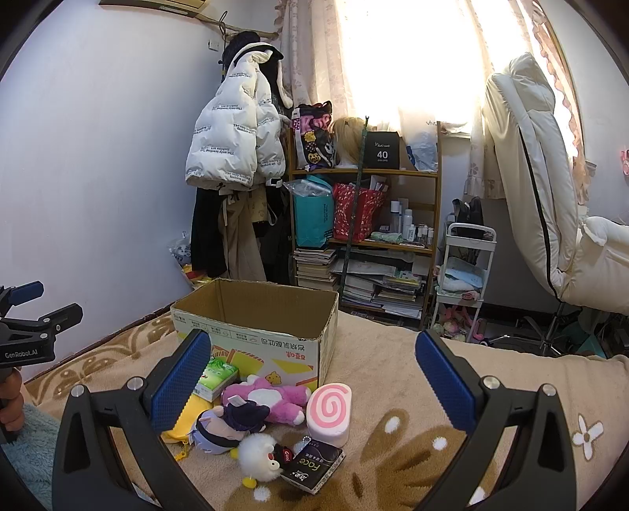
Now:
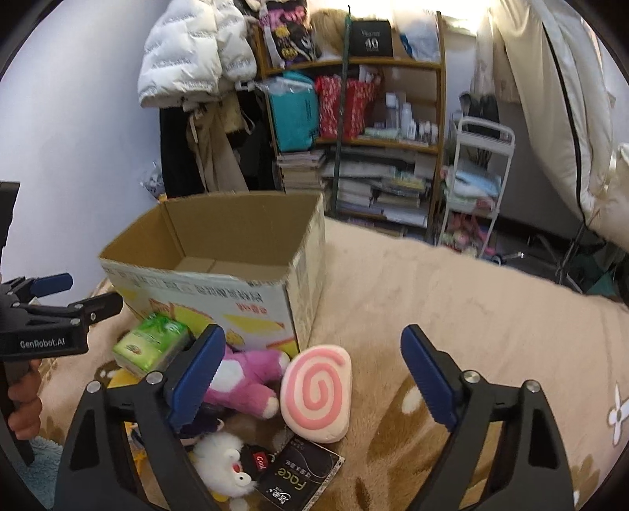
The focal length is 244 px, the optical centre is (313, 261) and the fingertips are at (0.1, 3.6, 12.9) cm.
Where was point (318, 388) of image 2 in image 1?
[331, 405]
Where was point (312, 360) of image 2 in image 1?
[328, 390]
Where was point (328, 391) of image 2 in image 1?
[337, 407]
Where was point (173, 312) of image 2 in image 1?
[232, 356]
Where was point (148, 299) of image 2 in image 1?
[212, 345]
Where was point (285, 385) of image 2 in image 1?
[310, 403]
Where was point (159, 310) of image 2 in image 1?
[218, 353]
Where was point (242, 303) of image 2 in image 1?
[290, 351]
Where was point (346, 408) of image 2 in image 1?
[348, 421]
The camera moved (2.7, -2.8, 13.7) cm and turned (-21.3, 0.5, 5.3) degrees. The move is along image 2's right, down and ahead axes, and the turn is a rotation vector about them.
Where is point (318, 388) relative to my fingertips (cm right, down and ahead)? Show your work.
Match in image 1: (331, 405)
Lens distortion: too large to triangulate
Estimated depth: about 16.4 cm
Right of the camera: about 0.4 cm
Down from the camera: about 9.5 cm
From the fingertips = (right, down, depth) - fingertips = (0.4, 9.5, 16.4) - (0.1, 3.6, 12.9) = (0.3, 5.9, 3.5) cm
If I closed now, would that point be between the fingertips? no
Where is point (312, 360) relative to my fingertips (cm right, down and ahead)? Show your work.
Match in image 1: (328, 390)
Lens distortion: too large to triangulate
Estimated depth: about 18.1 cm
Right of the camera: about -0.1 cm
Down from the camera: about 7.9 cm
From the fingertips = (right, down, depth) - fingertips = (-0.1, 7.9, 18.1) - (0.1, 3.6, 12.9) = (-0.2, 4.3, 5.2) cm
If I closed now, would that point be between the fingertips? no
